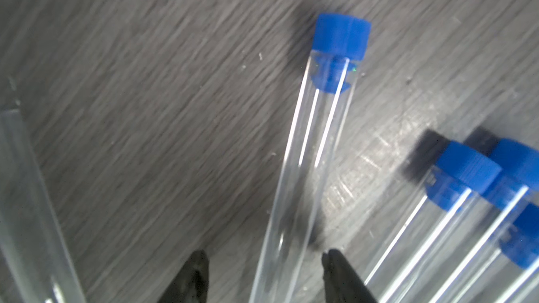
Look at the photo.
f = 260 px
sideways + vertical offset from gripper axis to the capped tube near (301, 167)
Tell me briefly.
Just 0.6 inches right and 1.2 inches up.
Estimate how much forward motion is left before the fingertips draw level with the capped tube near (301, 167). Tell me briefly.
0.6 inches forward.
